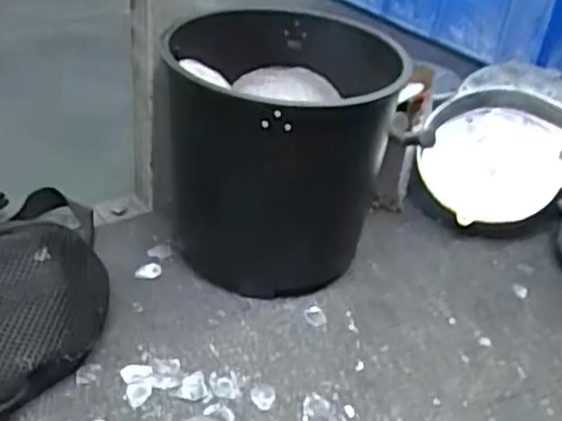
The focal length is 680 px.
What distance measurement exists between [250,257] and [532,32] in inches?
26.25

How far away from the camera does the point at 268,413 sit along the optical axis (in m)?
0.451

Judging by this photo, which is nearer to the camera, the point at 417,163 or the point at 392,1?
the point at 417,163

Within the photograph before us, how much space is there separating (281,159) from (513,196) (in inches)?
11.54

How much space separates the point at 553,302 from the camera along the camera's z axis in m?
0.582

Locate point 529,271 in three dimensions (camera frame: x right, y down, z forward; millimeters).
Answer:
(224, 55, 618)

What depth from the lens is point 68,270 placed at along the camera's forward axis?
19.08 inches

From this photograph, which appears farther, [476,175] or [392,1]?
[392,1]

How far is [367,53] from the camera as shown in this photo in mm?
572

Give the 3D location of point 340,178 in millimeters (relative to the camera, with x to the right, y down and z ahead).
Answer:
(46, -24, 523)

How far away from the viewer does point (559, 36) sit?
3.341 ft

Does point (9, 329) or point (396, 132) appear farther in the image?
point (396, 132)

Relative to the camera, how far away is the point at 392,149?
63.6 centimetres

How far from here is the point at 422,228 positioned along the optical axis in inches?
26.17

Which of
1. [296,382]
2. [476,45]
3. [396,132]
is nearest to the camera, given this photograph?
[296,382]

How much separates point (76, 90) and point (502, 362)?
29.62 inches

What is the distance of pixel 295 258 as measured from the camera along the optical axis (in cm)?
59.0

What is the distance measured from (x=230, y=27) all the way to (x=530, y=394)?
378 mm

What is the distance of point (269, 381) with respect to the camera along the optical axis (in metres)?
0.474

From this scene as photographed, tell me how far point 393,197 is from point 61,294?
35.1 centimetres

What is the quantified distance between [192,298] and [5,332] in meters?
0.159

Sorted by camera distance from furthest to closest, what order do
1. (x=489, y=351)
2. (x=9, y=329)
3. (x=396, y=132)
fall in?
(x=396, y=132)
(x=489, y=351)
(x=9, y=329)

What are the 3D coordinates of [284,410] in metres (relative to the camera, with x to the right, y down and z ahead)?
(0.002, 0.135, 0.454)
